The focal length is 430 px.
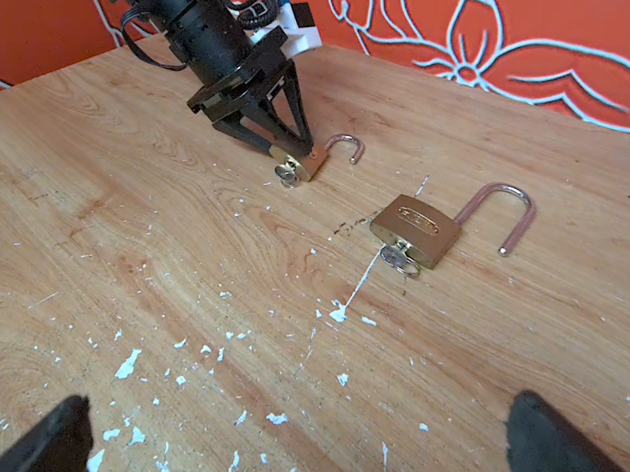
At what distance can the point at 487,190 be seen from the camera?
15.46 inches

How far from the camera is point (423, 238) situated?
0.340 metres

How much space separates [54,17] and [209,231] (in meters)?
0.497

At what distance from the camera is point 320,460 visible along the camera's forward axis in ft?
0.823

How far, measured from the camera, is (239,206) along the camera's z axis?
389mm

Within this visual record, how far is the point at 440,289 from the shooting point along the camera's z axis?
32.6 centimetres

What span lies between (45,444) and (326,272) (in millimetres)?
261

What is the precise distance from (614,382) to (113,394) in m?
0.300

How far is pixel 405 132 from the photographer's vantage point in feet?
1.534

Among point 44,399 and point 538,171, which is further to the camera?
point 538,171

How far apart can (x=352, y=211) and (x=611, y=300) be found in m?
0.195

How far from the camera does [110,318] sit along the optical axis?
0.311 meters

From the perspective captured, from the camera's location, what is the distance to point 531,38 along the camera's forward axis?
0.491 m

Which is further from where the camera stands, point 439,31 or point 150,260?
point 439,31

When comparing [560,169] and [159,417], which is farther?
[560,169]

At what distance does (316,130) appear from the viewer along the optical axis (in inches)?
18.69

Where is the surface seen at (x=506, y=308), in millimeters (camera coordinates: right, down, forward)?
(131, 44, 314)

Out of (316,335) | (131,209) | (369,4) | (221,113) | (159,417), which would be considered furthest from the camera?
(369,4)

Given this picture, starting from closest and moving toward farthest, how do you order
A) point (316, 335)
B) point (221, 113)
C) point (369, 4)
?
point (316, 335), point (221, 113), point (369, 4)

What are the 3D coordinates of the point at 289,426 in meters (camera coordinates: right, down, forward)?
(-0.015, 0.098, 0.262)

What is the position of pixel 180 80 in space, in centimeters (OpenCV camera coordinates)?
(-18.6, -20.2, 56.7)

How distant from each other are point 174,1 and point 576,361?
14.27 inches

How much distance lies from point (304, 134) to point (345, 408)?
22.6cm
